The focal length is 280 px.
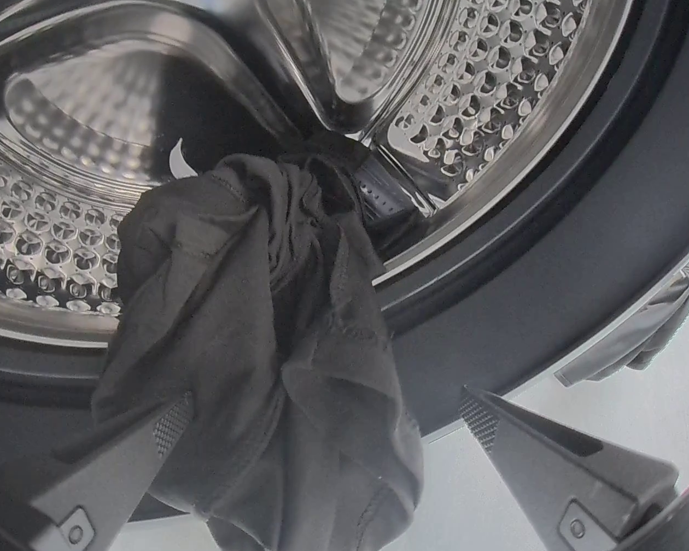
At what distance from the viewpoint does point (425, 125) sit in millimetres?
276

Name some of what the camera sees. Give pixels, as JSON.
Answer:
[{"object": "dark garment", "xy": [266, 358]}]

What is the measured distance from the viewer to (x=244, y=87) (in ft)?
0.718

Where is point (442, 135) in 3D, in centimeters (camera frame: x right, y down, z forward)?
(10.2, -14.0, 26.2)

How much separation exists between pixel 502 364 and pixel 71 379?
0.178m

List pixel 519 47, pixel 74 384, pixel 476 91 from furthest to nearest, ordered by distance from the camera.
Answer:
pixel 476 91
pixel 519 47
pixel 74 384

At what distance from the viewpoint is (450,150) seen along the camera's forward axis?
0.258 meters

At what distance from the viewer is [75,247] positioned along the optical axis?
191mm

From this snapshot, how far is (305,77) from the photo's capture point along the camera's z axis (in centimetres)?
23.4

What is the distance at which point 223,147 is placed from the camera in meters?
0.273

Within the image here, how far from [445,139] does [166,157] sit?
0.299 metres

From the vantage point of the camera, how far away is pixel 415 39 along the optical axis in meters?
0.249

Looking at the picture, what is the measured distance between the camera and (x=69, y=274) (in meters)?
0.177

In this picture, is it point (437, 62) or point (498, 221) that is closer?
point (498, 221)

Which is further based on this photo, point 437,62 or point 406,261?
point 437,62

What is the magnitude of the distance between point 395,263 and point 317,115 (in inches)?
8.63

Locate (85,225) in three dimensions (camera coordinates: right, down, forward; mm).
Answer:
(-252, -45, 209)

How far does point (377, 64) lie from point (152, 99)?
0.787 feet
